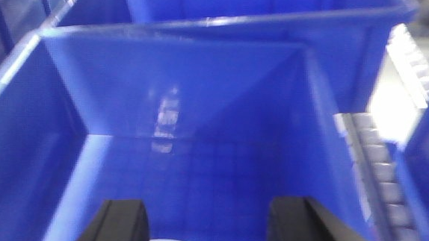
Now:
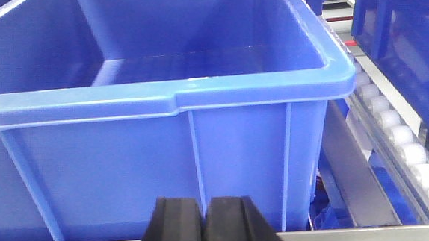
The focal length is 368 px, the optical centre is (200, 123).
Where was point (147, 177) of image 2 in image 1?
out of view
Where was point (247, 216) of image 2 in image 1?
on the gripper
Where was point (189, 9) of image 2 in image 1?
[203, 96]
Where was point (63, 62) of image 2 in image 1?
[29, 171]
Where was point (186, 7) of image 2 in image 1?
[199, 94]
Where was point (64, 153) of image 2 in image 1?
out of view
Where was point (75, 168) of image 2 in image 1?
out of view
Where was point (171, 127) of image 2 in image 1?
out of view
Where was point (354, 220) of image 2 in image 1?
out of view
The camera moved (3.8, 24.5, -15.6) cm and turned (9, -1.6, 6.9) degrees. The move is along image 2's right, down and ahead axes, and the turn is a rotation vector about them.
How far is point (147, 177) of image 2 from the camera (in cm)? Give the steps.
In image 1: out of view, so can't triangulate
Estimated depth ≈ 29.1 cm
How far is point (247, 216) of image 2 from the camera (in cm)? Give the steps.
In image 1: it moves with the camera, so can't triangulate
Estimated depth ≈ 9.8 cm
